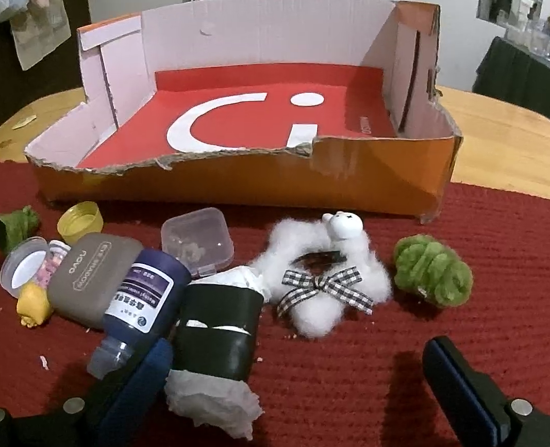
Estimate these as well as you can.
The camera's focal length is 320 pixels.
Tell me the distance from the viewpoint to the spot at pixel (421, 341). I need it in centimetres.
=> I'd say 11.8 centimetres.
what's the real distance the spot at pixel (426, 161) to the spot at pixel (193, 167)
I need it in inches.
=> That's roughly 4.3 inches.
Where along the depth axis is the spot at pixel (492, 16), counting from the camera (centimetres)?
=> 86.1 centimetres, roughly.
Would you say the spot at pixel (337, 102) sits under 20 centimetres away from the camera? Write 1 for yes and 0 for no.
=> 0
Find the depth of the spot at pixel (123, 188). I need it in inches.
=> It's roughly 6.7 inches from the lens.
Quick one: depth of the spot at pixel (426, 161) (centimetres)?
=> Its depth is about 13.9 centimetres.
